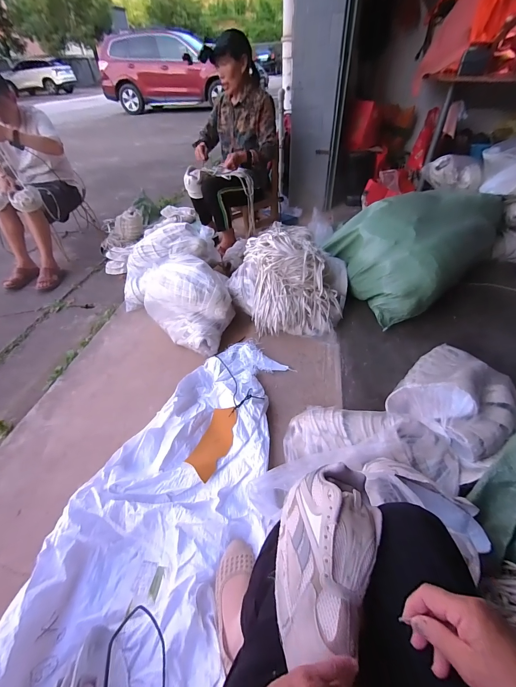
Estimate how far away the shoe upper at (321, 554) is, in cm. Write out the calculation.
Edge pixels: (337, 463), (315, 663)
Real size ~ 26.5 cm
Size in the image = sqrt((337 - 315)**2 + (663 - 463)**2) = 201 px
Focal length ~ 290 px
Depth = focal length * real size / size in the image = 290 * 26.5 / 201 = 38.2 cm
